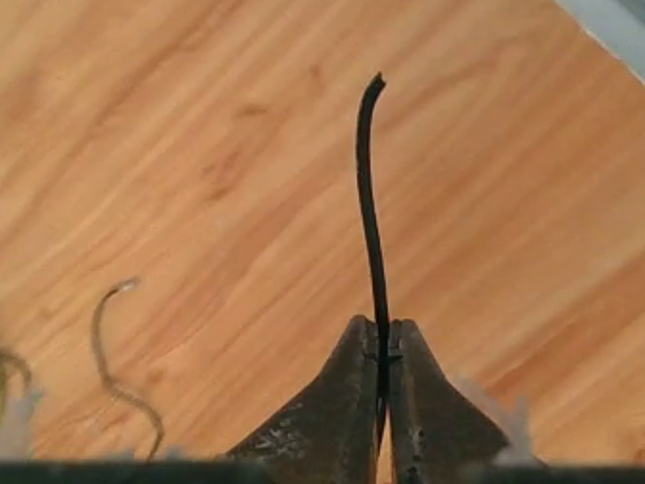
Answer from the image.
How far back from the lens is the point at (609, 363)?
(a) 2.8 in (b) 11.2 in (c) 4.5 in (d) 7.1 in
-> b
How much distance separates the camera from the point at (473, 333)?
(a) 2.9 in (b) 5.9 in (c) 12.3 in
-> c
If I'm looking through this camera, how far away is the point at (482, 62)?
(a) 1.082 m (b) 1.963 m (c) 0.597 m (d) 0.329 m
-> d
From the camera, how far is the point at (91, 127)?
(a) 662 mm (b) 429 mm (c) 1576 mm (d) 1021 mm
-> b
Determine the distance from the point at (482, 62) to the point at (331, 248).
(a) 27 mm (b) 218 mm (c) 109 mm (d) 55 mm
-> c
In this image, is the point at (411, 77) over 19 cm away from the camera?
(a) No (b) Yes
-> b
